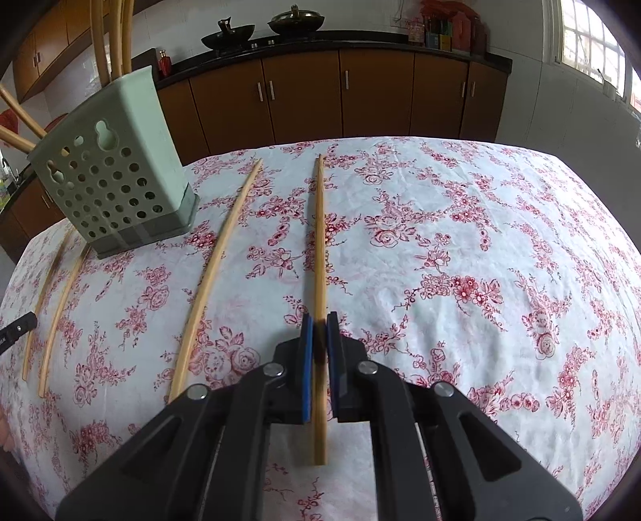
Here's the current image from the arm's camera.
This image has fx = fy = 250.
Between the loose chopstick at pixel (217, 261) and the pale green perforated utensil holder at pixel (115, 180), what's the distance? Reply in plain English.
About 11.0 centimetres, straight-line.
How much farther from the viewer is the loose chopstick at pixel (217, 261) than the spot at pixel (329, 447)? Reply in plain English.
Just about 7.5 centimetres.
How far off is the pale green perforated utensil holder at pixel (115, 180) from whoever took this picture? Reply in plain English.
About 13.4 centimetres.
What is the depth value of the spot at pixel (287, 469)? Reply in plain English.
Close to 8.3 centimetres.
